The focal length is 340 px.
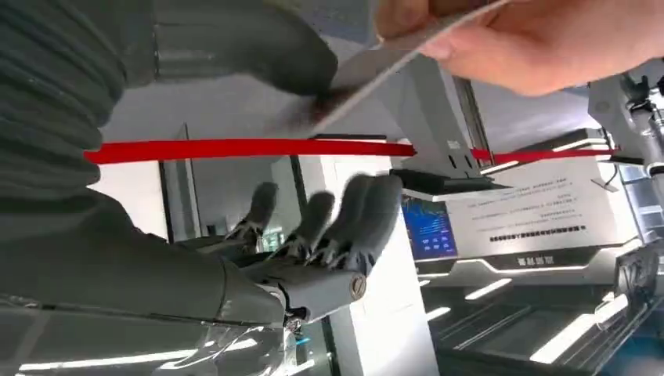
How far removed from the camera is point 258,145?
903 mm

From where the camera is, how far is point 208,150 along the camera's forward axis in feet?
2.740
